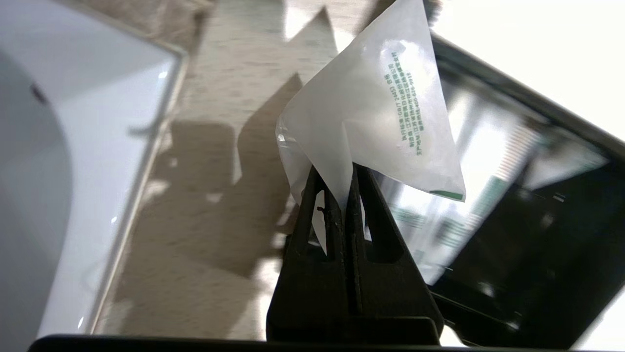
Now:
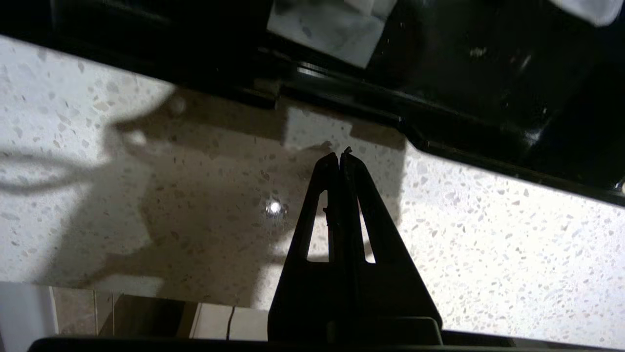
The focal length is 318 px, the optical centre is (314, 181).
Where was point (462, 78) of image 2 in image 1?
[480, 295]
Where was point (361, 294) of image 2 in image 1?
on the gripper
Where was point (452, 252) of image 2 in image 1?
out of view
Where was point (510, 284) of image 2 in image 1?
out of view
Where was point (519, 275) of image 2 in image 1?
out of view
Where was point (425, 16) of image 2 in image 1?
[465, 267]
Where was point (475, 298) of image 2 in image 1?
out of view
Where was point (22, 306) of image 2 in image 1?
out of view
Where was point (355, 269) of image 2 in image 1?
on the gripper
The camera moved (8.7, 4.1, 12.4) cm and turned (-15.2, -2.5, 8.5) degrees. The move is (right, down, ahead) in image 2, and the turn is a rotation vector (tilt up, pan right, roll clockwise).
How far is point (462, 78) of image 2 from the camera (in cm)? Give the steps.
Same point in image 1: (480, 295)
Lens distortion: small
Corrected for the turn = (480, 295) rotated by (15.2, 2.5, -8.5) degrees = (498, 182)
Parallax in y = 182 - 78 = 104 px
Pixels from centre = 182 - 181 = 1 px
Depth = (focal length · move down - pixels from centre · move ahead) / parallax = (318 · 4.1 - 1 · 12.4) / 104 = (1303.8 - 12.4) / 104 = 1291.4 / 104 = 12.4 cm
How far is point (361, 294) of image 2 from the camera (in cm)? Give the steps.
Same point in image 1: it moves with the camera, so can't triangulate
Depth by eye ≈ 7.7 cm
